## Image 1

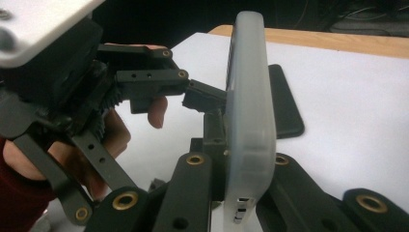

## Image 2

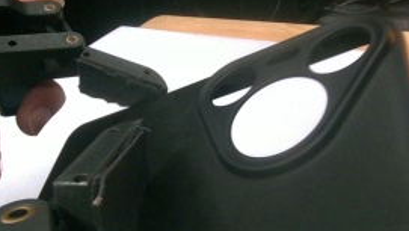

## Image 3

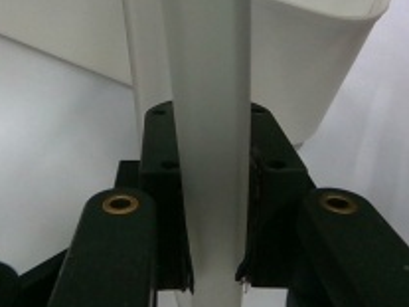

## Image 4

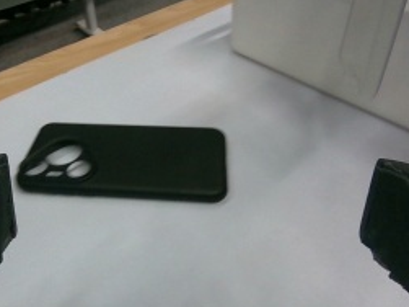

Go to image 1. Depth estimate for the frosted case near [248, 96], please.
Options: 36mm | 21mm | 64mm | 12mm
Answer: 64mm
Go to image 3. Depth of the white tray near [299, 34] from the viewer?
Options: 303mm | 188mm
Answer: 188mm
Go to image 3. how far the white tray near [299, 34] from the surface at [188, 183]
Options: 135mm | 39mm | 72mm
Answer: 135mm
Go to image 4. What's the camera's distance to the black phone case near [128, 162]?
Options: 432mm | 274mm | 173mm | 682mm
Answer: 274mm
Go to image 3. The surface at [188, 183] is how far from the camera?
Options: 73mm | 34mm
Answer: 73mm
